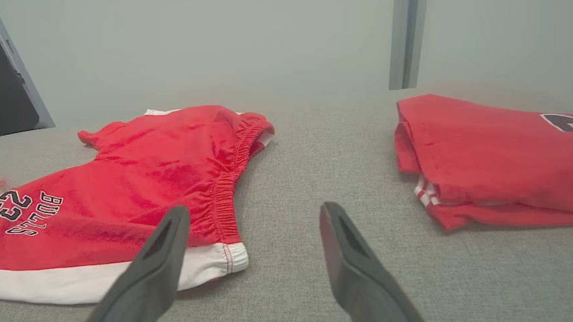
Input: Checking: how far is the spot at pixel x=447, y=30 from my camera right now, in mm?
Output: 772 millimeters
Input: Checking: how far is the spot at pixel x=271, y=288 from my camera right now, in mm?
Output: 226 millimeters
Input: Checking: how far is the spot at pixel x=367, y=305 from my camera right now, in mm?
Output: 74 millimeters
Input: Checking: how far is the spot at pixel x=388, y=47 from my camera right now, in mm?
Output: 796 millimeters
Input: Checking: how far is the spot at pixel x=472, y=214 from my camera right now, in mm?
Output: 247 millimeters
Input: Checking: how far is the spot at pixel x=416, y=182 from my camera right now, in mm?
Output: 304 millimeters
